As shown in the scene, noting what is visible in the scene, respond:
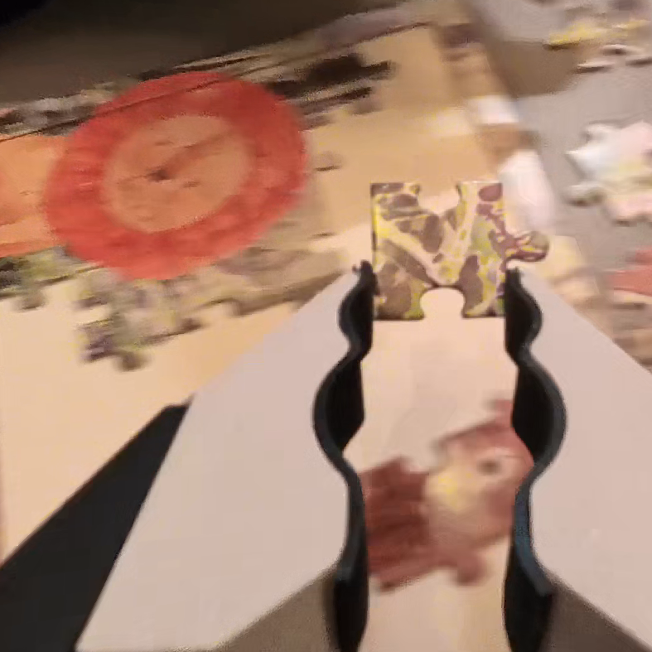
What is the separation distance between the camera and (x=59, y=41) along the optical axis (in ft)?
0.998

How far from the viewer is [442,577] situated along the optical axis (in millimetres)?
187

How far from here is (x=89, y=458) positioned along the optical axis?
22.6cm

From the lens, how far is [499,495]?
0.192 m

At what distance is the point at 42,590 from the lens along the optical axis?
75mm

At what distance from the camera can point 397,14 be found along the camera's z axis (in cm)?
27.5

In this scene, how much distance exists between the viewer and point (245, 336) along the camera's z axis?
0.761 feet
